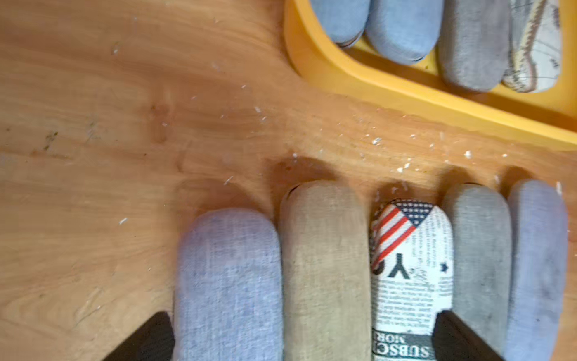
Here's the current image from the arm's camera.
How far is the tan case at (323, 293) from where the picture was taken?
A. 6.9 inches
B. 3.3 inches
A
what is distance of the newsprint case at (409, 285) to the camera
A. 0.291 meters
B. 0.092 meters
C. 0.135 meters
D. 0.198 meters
D
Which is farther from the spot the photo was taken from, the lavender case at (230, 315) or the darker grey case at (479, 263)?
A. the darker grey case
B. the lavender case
A
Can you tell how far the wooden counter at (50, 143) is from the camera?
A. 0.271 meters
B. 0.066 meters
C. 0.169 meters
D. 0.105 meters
C
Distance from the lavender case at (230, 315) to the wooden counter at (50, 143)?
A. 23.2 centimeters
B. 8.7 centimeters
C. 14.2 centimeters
C
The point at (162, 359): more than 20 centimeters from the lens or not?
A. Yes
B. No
B
